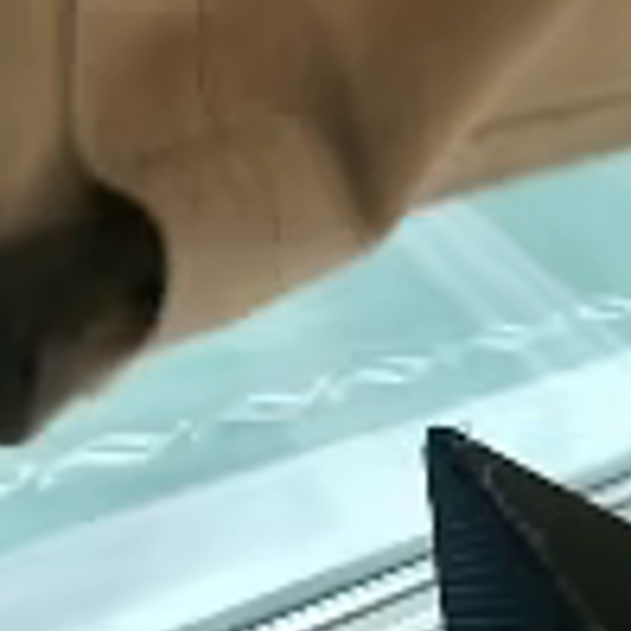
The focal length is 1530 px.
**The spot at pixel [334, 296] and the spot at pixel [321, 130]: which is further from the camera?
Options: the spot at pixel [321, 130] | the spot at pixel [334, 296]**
the spot at pixel [334, 296]

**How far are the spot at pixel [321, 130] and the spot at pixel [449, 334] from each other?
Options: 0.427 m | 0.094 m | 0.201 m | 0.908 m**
0.094 m

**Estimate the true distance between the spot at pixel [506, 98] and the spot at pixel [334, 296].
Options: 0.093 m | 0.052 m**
0.052 m

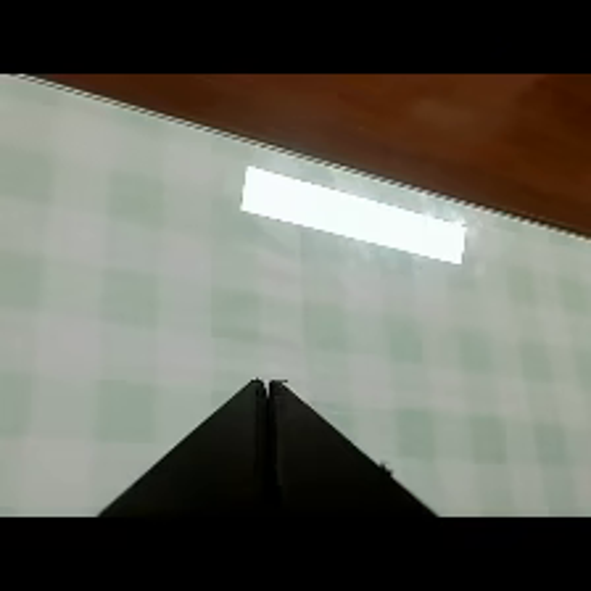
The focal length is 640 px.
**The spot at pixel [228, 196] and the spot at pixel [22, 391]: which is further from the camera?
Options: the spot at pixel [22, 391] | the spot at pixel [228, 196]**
the spot at pixel [228, 196]

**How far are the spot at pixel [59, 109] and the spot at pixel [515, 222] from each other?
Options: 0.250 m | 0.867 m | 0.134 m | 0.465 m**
0.465 m

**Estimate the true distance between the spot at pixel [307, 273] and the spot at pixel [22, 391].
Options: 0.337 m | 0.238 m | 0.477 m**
0.238 m

